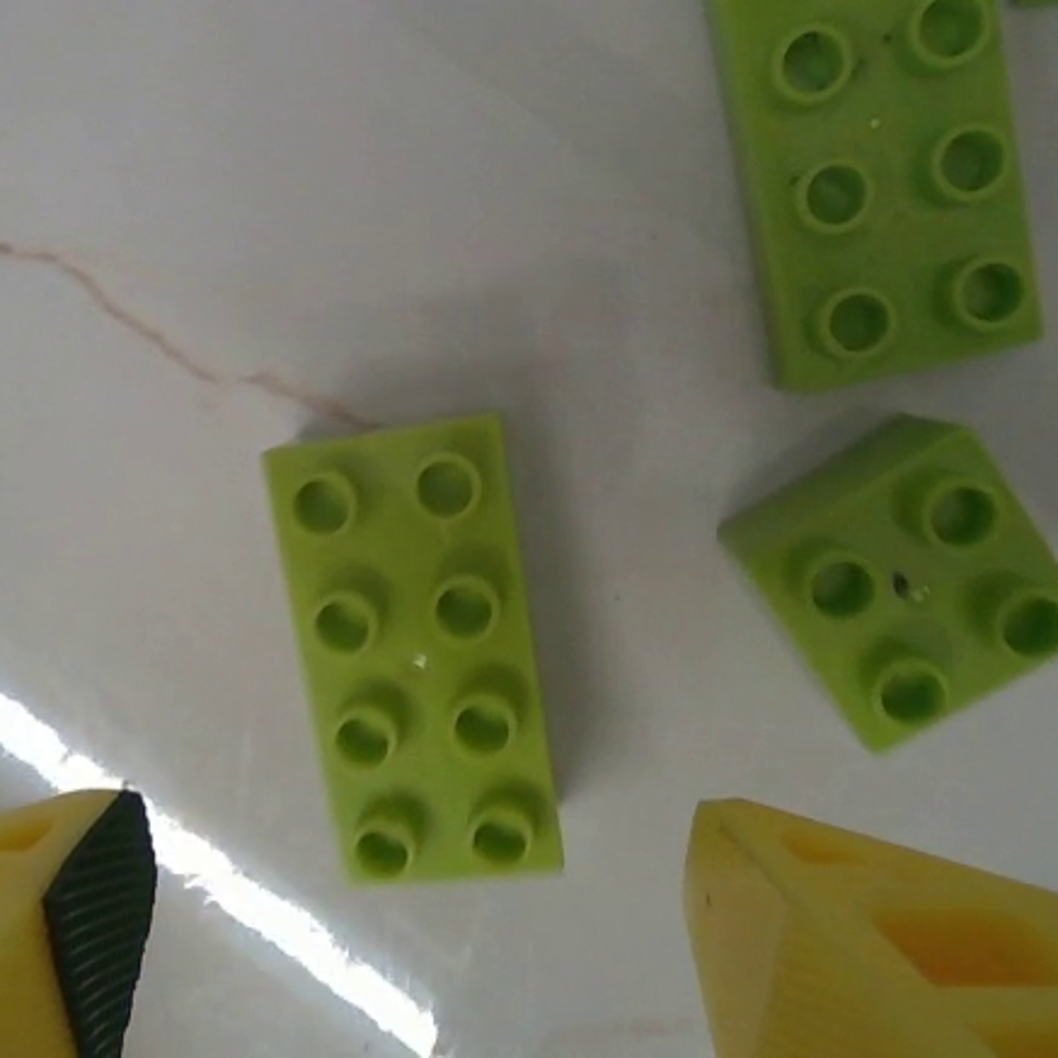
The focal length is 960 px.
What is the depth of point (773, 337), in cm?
13.1
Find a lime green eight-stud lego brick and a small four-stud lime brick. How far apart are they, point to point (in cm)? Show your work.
Lime green eight-stud lego brick: pixel (412, 650), depth ≈ 12.8 cm
Small four-stud lime brick: pixel (909, 582), depth ≈ 12.1 cm
Offset in the image plane ≈ 6.4 cm
Depth offset = 12.8 − 12.1 = 0.7 cm
Total distance = √(offset in the image plane² + depth offset²) = √(6.4² + 0.7²) = 6.4 cm
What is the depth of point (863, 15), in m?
0.12
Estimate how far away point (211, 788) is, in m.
0.15
